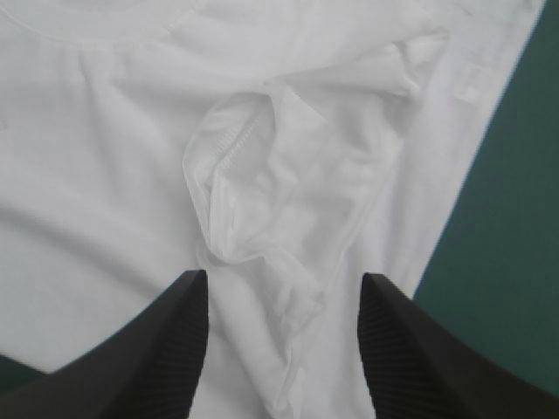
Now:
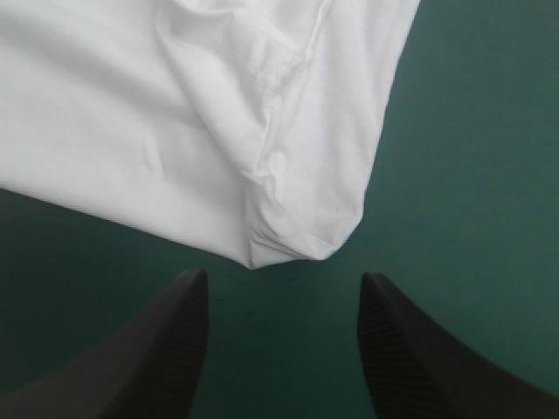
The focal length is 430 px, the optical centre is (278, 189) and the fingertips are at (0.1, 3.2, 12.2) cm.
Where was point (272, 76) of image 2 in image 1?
[295, 322]
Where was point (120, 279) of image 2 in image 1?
out of view
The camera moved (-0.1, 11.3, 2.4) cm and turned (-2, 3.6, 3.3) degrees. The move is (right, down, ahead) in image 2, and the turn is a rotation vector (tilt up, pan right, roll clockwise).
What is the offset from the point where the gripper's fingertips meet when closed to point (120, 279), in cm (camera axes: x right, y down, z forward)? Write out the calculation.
Same point in image 1: out of view, so can't triangulate
Estimated depth ≈ 24.4 cm
Right of the camera = (x − centre x) × depth ÷ focal length = (120 − 278) × 24.4 ÷ 430 = -9.0 cm
Down from the camera = (y − centre y) × depth ÷ focal length = (279 − 189) × 24.4 ÷ 430 = 5.1 cm
Offset = (right, down, depth) − fingertips = (-9.0, 5.1, 24.4) − (0.1, 3.2, 12.2) = (-9.1, 1.9, 12.2) cm
Would the fingertips close on that exact spot? no
